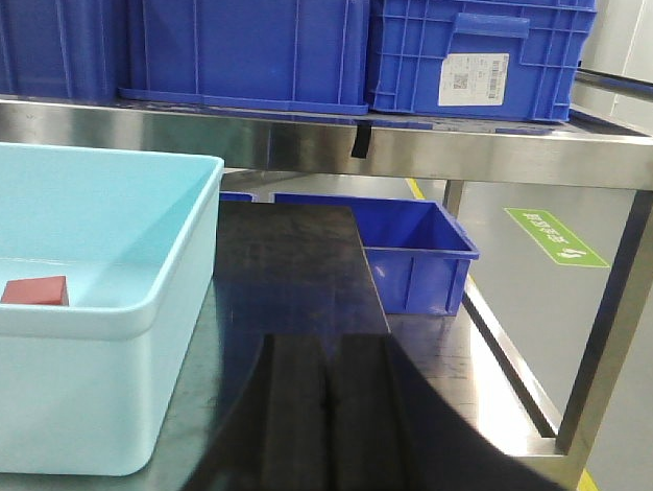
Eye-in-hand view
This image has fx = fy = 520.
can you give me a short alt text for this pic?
a robot gripper's view of a metal workstation with plastic containers on and around it.

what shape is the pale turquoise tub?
rectangular with rounded corners

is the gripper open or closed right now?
it looks closed, with the dark fingers at the bottom right up against each other.

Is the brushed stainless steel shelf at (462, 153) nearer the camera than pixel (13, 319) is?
no

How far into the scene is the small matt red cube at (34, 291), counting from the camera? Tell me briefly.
In camera coordinates, the small matt red cube at (34, 291) has a depth of 13.4 in.

